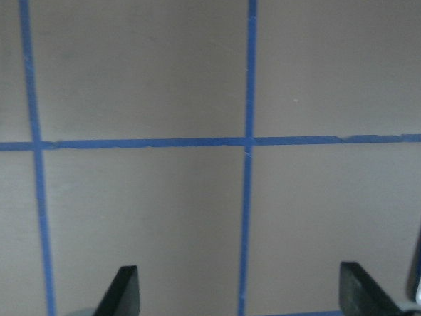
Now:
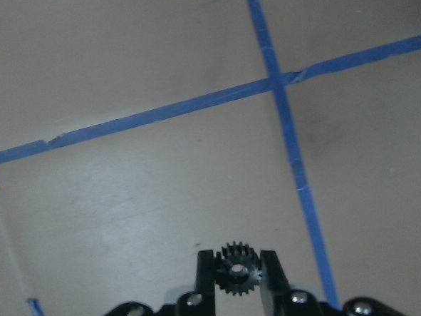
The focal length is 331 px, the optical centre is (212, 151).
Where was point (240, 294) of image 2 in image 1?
on the gripper
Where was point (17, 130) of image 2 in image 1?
out of view
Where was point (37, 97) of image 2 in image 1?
out of view
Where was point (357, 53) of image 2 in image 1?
[94, 140]
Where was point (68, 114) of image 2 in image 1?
out of view
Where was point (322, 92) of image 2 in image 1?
[67, 159]
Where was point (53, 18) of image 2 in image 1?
out of view
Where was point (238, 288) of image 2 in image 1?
on the gripper
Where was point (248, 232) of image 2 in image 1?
[4, 239]
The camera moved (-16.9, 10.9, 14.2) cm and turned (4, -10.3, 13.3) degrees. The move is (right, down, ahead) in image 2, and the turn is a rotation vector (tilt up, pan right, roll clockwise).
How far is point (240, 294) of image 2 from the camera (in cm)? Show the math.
Match in image 1: it moves with the camera, so can't triangulate
Depth ≈ 13.8 cm
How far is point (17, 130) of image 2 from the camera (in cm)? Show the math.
Match in image 1: out of view, so can't triangulate
Depth ≈ 27.0 cm
